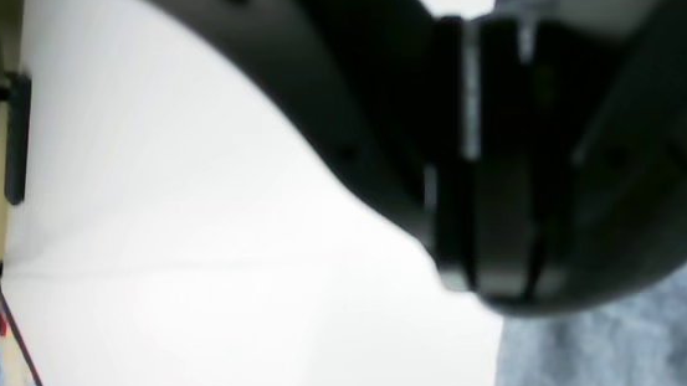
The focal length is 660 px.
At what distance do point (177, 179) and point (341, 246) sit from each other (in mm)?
203

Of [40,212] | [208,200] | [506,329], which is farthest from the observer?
[40,212]

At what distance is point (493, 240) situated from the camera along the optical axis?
0.097m

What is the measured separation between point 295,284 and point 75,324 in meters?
0.398

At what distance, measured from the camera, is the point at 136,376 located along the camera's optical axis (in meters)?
0.621

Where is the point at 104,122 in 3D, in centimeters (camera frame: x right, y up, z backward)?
(-20.4, 6.2, -64.3)

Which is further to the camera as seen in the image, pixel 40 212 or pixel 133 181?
pixel 40 212

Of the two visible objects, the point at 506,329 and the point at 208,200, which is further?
the point at 208,200

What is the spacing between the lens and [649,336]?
224 mm

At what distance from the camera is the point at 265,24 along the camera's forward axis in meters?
0.063

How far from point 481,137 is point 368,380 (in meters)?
0.292

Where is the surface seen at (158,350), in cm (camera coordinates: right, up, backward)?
(-14.4, -12.6, -58.0)

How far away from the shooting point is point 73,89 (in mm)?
696

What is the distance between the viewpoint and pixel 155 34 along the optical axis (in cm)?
54.6

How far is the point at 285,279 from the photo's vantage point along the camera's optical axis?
42.5 centimetres

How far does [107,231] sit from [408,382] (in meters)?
0.401

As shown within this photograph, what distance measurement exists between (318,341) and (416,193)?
31.7cm

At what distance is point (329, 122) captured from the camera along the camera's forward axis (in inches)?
3.17

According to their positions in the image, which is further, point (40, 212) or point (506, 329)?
point (40, 212)

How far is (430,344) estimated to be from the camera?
1.053 feet

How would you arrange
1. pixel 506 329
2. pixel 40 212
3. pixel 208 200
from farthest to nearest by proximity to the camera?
pixel 40 212 → pixel 208 200 → pixel 506 329

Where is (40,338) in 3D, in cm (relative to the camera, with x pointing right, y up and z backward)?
(-32.3, -15.9, -82.7)

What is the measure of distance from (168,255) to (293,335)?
175 millimetres
